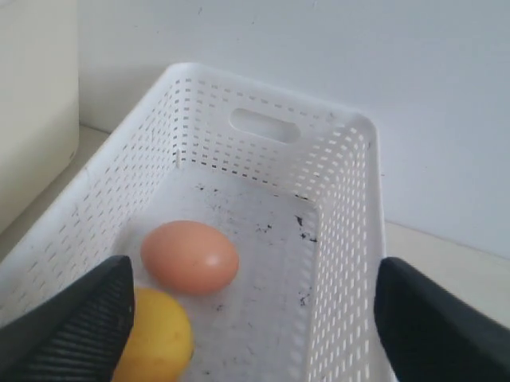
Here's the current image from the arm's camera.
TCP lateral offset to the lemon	40 mm left
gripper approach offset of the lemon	31 mm
